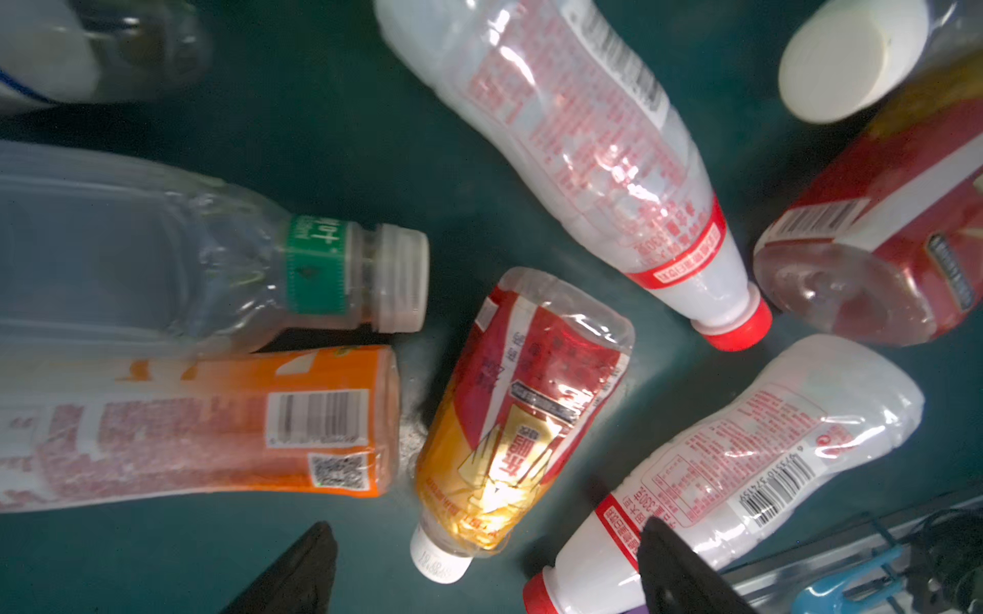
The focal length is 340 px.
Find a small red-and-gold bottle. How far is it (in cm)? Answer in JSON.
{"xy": [518, 415], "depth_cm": 12.3}
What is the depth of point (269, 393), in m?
0.116
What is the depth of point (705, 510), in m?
0.161
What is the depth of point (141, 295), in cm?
10.0
